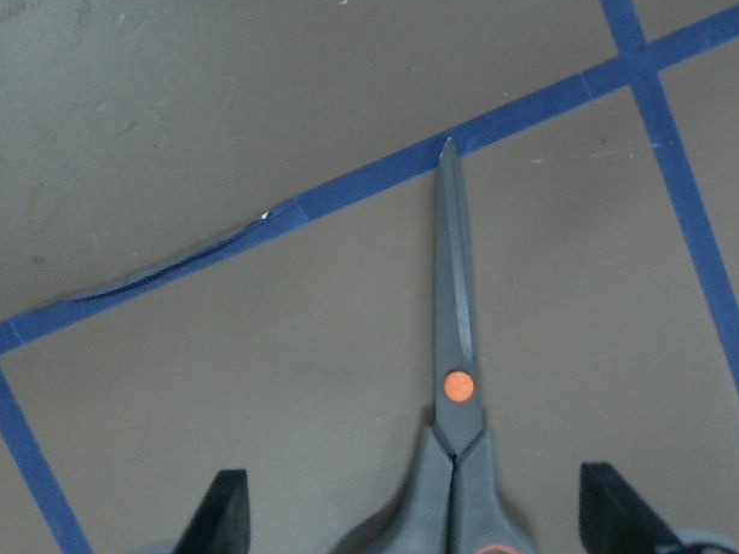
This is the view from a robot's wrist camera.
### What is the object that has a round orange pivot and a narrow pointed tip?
It is a pair of scissors.

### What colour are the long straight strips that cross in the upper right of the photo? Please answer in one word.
Blue

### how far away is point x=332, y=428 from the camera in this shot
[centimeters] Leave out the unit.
19.4

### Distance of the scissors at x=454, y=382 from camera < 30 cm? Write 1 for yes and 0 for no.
1

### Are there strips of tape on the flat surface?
Yes, there are strips of tape on the surface.

